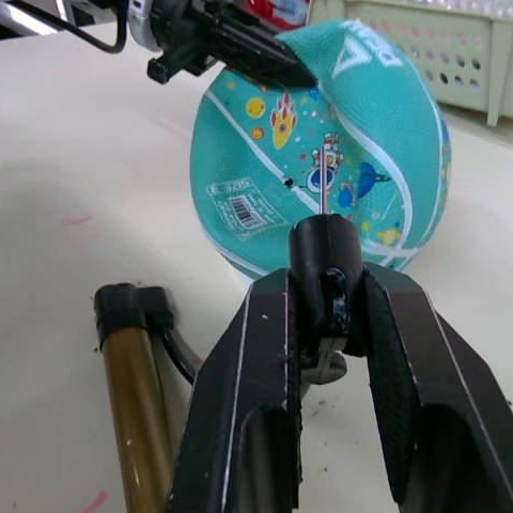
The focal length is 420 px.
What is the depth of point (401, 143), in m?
0.226
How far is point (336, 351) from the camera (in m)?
0.089
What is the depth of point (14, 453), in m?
0.211
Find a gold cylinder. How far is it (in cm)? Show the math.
Pixel: (145, 451)
Opposite edges: (115, 424), (164, 417)
Span in the image = sqrt((164 - 115)^2 + (424 - 417)^2) = 49 px
Actual span: about 2.4 cm
Distance = focal length * actual span / span in the image = 420 * 2.4 / 49 = 20.6 cm
